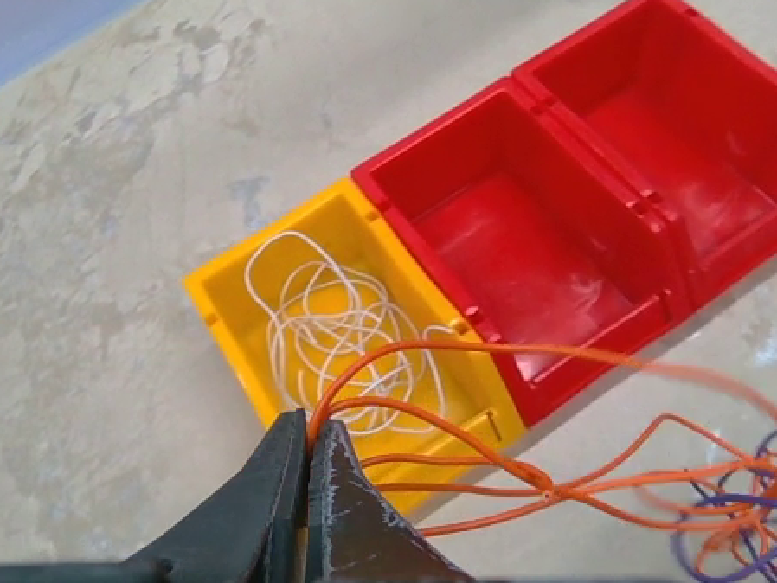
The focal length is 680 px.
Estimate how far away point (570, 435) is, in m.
0.406
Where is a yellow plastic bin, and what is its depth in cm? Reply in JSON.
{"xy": [340, 218], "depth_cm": 41.9}
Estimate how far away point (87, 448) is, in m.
0.450
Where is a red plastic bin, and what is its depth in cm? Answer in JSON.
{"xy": [547, 249], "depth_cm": 45.3}
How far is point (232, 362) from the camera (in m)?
0.373
